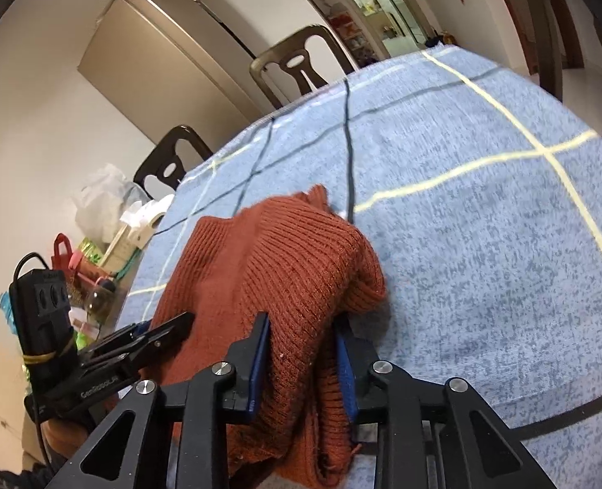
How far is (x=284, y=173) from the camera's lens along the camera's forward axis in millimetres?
302

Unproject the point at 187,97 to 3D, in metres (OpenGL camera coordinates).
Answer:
(-0.536, 0.710, -0.981)

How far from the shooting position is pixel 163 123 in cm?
110.0

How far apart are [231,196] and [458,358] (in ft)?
1.146

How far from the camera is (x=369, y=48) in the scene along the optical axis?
227.0 centimetres

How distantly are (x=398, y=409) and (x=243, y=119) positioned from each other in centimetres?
122.2

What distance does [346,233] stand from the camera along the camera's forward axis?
11.7cm

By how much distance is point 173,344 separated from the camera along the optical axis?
6.57 inches

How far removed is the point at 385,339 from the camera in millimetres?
116

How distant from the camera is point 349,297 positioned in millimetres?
112

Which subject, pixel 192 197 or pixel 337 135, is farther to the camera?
pixel 192 197

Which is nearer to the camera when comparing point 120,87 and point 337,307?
point 337,307

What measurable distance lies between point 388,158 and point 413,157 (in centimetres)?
2.3

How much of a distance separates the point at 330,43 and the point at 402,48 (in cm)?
314.7

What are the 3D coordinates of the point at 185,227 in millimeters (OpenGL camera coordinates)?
(-210, 33, -431)

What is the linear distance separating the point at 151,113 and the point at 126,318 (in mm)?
1168

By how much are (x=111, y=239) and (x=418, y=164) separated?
103.8cm

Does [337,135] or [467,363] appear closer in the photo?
[467,363]

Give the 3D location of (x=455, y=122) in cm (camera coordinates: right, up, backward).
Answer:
(13.4, 10.8, -17.4)

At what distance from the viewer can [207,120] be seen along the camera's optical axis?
1.079m

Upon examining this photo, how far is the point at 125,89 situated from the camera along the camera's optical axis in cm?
91.9

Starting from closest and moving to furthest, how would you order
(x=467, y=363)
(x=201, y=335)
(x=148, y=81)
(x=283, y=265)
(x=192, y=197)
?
1. (x=467, y=363)
2. (x=283, y=265)
3. (x=201, y=335)
4. (x=192, y=197)
5. (x=148, y=81)

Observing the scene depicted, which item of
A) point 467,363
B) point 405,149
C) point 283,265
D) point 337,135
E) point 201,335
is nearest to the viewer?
point 467,363
